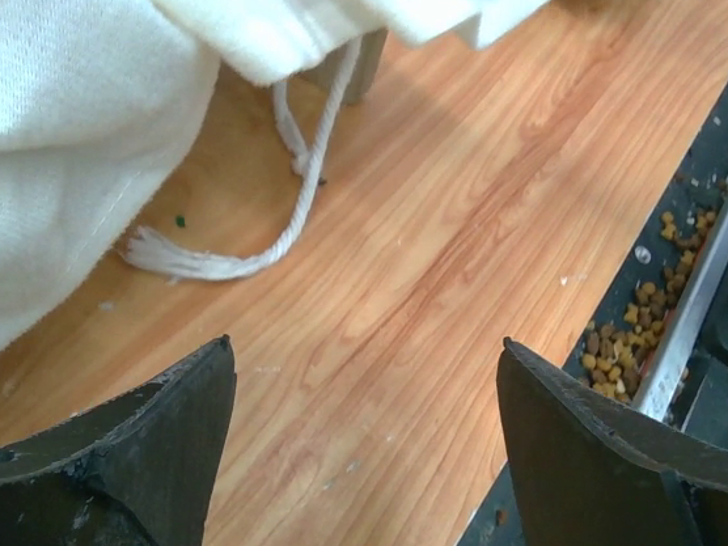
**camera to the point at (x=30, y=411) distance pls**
The camera is 17.9 cm from the point at (x=30, y=411).

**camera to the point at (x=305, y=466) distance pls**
The camera is 18.9 cm from the point at (x=305, y=466).

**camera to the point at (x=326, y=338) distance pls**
The camera is 21.4 cm from the point at (x=326, y=338).

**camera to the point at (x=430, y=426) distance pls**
The camera is 20.6 cm from the point at (x=430, y=426).

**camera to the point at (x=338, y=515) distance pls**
The camera is 18.4 cm from the point at (x=338, y=515).

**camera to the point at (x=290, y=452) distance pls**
The camera is 19.0 cm from the point at (x=290, y=452).

